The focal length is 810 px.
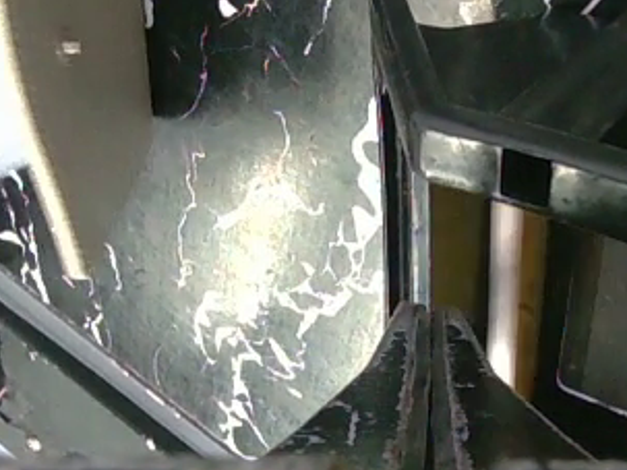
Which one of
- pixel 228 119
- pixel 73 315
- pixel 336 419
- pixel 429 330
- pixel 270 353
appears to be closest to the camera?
pixel 336 419

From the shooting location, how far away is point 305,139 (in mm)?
234

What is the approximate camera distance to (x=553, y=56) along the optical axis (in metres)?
0.129

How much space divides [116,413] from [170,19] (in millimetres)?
214

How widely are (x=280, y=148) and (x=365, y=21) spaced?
55 millimetres

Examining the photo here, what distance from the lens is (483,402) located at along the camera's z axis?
3.71 inches

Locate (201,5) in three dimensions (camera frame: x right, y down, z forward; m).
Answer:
(-0.031, -0.065, 0.234)

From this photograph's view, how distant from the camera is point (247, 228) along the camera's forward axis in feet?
0.891

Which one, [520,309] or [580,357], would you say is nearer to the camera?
[520,309]

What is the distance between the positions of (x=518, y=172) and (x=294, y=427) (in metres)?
0.232

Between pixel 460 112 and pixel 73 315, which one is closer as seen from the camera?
pixel 460 112

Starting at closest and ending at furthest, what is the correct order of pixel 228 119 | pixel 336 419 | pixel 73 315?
pixel 336 419 < pixel 228 119 < pixel 73 315

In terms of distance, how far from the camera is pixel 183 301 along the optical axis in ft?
1.048

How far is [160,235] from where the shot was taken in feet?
1.004

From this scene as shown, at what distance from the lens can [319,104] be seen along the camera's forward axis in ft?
0.734

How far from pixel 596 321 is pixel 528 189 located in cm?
10.3

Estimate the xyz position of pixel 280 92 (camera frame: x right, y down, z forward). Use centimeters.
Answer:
(-0.9, -4.0, 23.1)

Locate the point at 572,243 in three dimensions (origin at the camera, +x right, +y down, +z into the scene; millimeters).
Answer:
(60, 2, 184)

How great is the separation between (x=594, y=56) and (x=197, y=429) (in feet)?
0.918

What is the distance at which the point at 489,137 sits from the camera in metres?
0.100

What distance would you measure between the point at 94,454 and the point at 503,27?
0.357 meters

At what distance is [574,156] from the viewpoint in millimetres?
95

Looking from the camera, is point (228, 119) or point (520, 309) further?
point (228, 119)
